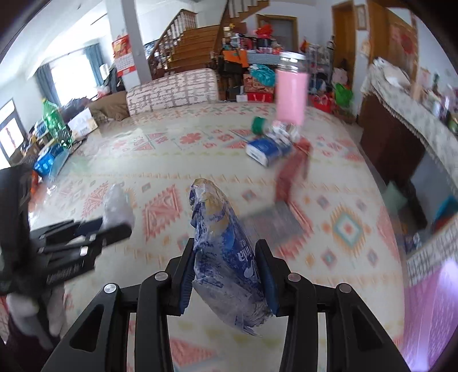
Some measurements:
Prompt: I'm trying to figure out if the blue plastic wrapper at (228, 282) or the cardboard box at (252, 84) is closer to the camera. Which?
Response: The blue plastic wrapper, I think.

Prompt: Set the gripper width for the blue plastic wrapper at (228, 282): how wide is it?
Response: Close to 3.4 centimetres.

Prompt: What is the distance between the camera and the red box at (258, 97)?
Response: It's roughly 217.7 centimetres from the lens.

